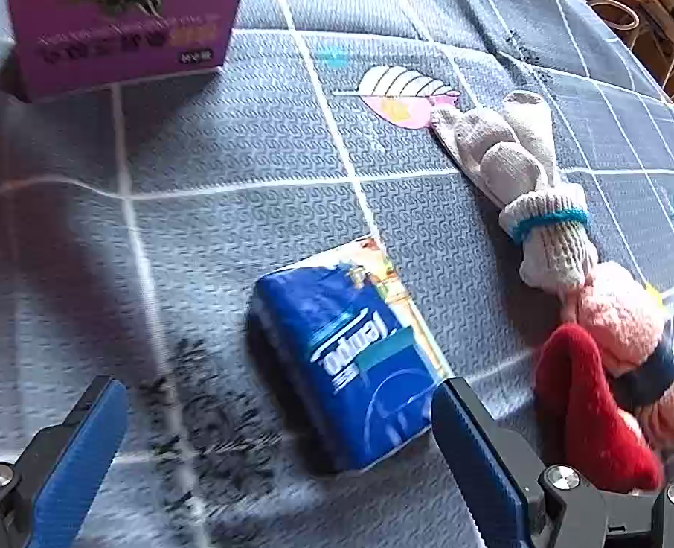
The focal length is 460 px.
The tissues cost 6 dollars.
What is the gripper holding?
Nothing
Of the grey checked bedspread at (59, 258) and the pink sock roll at (625, 318), which sits deeper in the scene? Reply in plain English.
The pink sock roll sits farther back.
Let me know the depth of the red sock at (588, 415). Give it in mm. Reply in plain English.
The depth is 170 millimetres.
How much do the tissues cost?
6 dollars
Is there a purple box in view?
Yes
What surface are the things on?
A grey checked fabric cover
which one is more distant the spot at pixel (220, 103) or the blue tissue pack at (350, 370)
Reply in plain English.
The spot at pixel (220, 103) is farther.
Would you say the spot at pixel (411, 142) sits under 200 millimetres away from the camera? Write 1 for yes and 0 for no.
0
